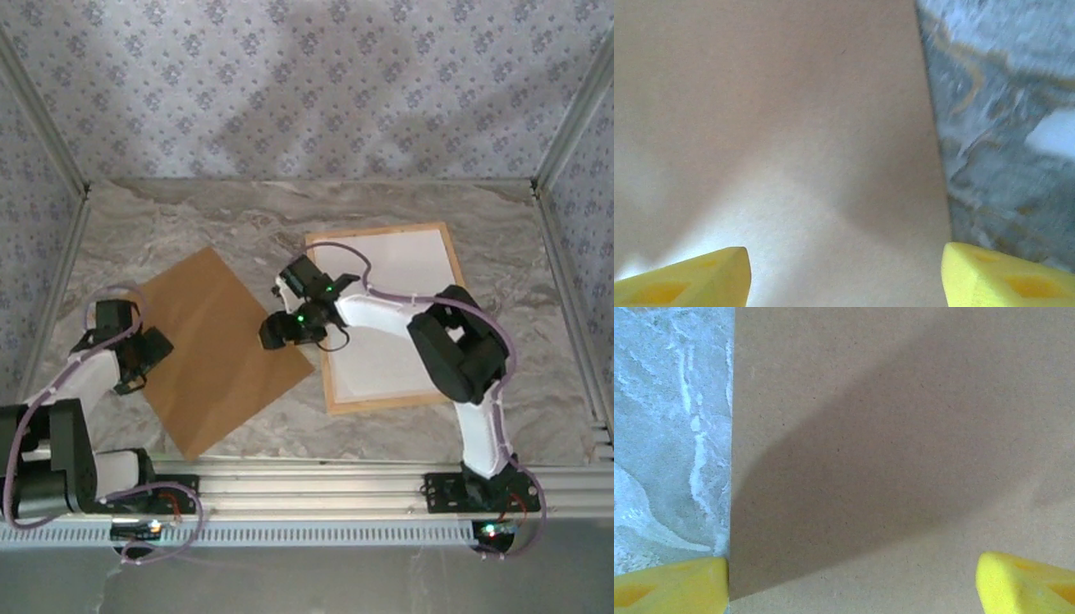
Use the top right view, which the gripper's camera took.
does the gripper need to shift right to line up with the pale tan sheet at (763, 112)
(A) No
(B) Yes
(A)

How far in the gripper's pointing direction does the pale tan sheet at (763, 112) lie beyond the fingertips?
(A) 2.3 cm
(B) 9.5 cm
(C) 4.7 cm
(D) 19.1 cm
(C)

